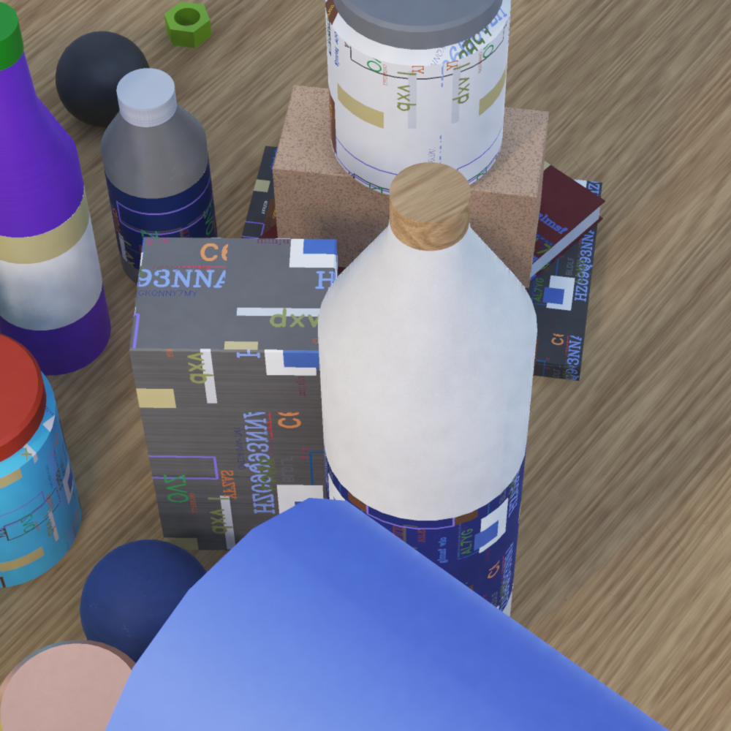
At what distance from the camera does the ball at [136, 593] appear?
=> 34.9 inches
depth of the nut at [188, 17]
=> 47.4 inches
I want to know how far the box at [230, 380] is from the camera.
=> 33.7 inches
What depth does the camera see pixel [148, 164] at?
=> 39.3 inches
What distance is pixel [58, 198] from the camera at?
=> 37.0 inches
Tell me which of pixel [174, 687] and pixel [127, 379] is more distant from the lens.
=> pixel [127, 379]
